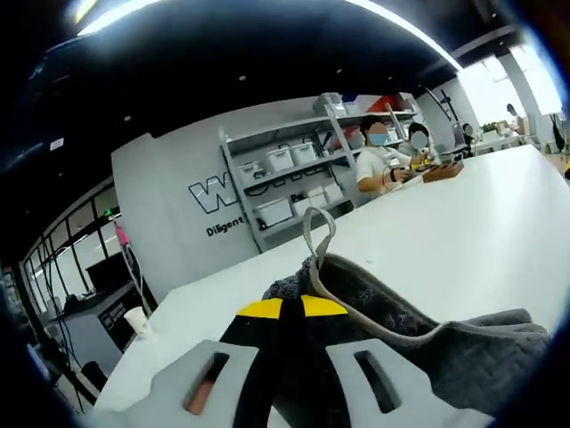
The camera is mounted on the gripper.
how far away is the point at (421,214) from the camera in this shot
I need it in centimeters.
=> About 53.3 centimeters
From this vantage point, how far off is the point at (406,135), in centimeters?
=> About 300.3 centimeters
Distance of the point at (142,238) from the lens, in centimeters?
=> About 190.8 centimeters
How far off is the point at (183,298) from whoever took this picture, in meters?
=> About 0.612 meters
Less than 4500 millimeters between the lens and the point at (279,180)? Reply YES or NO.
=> YES
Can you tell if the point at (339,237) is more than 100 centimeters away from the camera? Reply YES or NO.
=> NO
